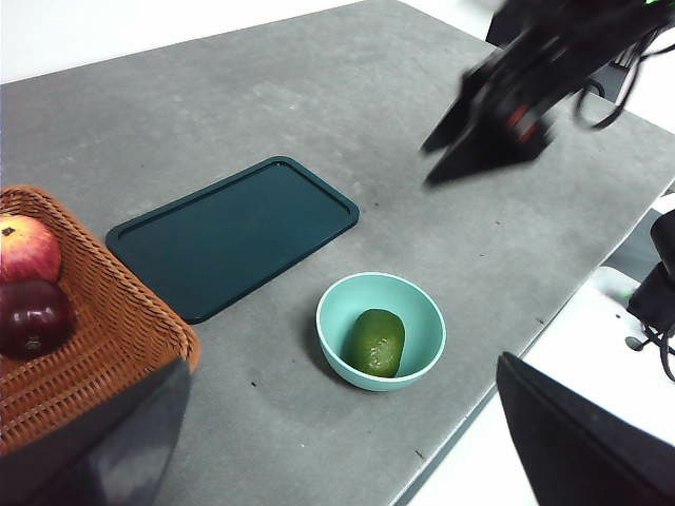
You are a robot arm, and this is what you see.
- To pick up the olive-green avocado, how wide is it across in millimeters?
= 51
- Range to the dark maroon fruit in millimeters?
= 385
- Which is the closer of the two, the dark flat tray or the wicker basket?
= wicker basket
- distance from the dark flat tray at pixel (233,231) to the teal bowl at pixel (409,304) in millimeters?
= 223
